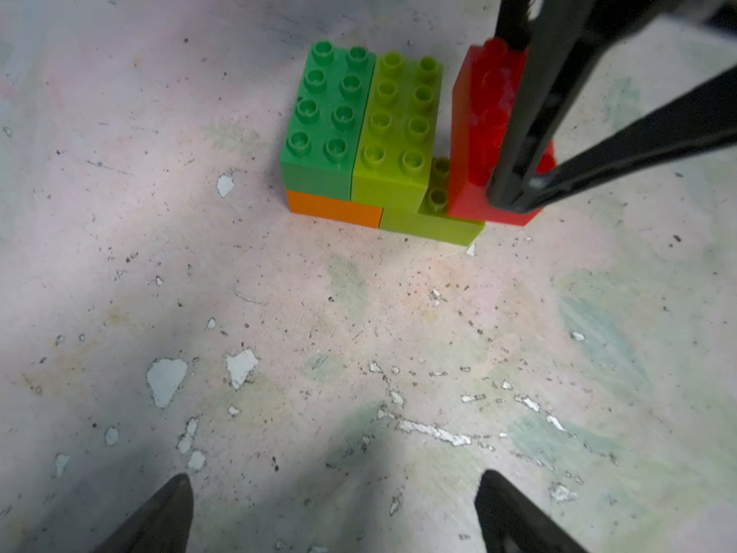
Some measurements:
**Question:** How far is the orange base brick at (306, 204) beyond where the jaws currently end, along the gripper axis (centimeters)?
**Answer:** Approx. 9.6 cm.

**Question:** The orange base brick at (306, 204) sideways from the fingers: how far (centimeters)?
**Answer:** Left by 1.5 cm.

